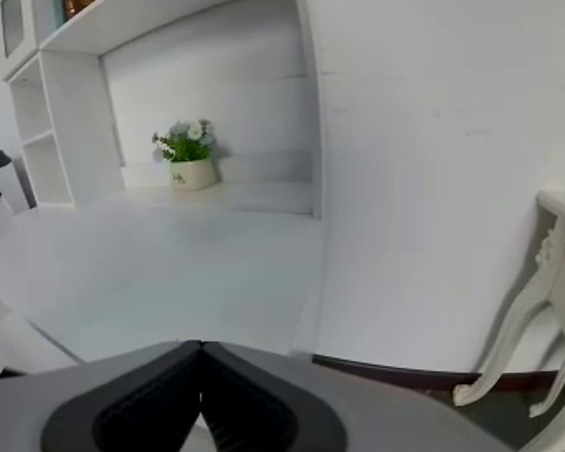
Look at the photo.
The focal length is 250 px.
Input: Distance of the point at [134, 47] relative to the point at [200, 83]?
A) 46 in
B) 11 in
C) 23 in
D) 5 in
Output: B
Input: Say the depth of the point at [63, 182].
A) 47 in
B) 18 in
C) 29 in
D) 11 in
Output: C
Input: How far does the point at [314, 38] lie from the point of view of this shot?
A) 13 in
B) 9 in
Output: A
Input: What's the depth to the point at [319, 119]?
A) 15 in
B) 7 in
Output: A
